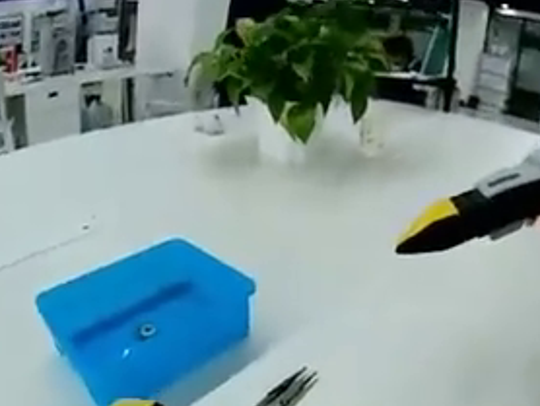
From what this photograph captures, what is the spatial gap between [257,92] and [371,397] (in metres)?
0.576

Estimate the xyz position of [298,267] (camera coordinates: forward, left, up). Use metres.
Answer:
(0.469, -0.032, -0.074)

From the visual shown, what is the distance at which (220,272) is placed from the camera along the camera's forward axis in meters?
0.371

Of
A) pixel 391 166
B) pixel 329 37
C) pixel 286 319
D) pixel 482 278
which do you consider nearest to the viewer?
pixel 286 319

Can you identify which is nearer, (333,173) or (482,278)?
(482,278)

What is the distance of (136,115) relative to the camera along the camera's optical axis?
3105 mm

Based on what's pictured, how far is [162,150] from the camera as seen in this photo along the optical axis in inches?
36.11

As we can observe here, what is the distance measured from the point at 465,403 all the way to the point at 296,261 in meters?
0.259

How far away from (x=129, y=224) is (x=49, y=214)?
6.00 inches

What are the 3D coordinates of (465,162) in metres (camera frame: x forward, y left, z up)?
(0.934, -0.481, 0.107)

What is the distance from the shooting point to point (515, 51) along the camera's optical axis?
441.6 cm

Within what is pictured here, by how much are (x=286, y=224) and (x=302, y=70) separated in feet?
0.870

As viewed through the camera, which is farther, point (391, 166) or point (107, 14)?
point (107, 14)

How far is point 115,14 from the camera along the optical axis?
4.374 meters

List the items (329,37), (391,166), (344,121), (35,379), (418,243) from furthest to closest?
(344,121) > (391,166) > (329,37) > (35,379) > (418,243)

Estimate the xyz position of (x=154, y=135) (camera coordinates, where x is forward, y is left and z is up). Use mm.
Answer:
(1065, 315, 181)

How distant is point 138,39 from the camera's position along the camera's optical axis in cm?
314.2

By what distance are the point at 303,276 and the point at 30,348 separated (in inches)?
11.90

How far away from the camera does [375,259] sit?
0.483m

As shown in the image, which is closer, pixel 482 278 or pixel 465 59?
pixel 482 278

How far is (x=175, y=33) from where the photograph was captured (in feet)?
9.616

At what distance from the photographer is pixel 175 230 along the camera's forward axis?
21.61 inches

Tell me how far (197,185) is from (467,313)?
1.607 ft
